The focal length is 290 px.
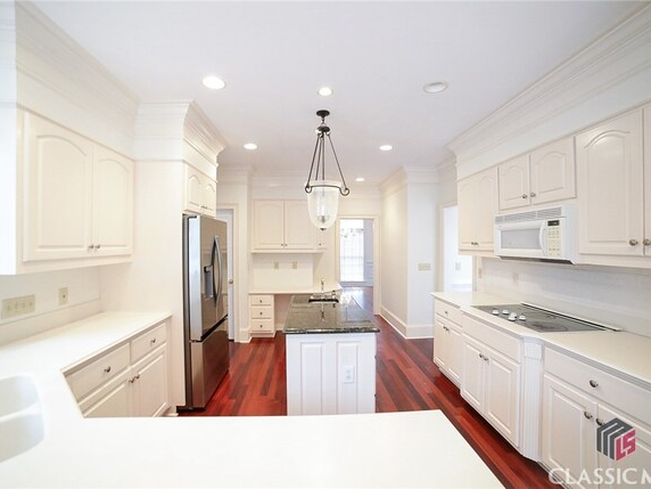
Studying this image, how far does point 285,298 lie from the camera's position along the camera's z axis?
498 centimetres

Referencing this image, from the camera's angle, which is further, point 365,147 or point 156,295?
point 365,147

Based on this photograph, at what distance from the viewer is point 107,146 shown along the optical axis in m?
2.11

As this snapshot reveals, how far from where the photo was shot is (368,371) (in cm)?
211

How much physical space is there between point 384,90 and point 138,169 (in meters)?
2.14

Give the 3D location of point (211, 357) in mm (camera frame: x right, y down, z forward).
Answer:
(-1105, 1089, 2765)

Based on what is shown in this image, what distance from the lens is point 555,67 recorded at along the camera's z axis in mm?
1864

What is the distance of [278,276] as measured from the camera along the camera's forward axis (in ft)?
16.4

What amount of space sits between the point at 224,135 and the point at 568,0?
280 cm

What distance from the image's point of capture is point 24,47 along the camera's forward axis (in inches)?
58.7

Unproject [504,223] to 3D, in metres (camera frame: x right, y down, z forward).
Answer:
(1.52, -0.17, 2.42)

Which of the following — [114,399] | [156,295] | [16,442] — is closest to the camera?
[16,442]

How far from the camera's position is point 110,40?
5.37 ft

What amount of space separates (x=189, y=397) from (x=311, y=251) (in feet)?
9.08

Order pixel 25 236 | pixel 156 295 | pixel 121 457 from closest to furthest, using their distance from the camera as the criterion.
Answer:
pixel 121 457 < pixel 25 236 < pixel 156 295

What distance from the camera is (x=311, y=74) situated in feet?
6.39

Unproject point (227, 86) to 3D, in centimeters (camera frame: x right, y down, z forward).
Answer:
(-72, -116, 210)

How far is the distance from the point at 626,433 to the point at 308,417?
58.7 inches

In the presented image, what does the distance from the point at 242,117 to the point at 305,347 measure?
6.85 ft

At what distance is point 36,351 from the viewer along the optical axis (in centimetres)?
157

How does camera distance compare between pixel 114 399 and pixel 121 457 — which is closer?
pixel 121 457

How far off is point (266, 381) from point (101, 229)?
7.06 feet
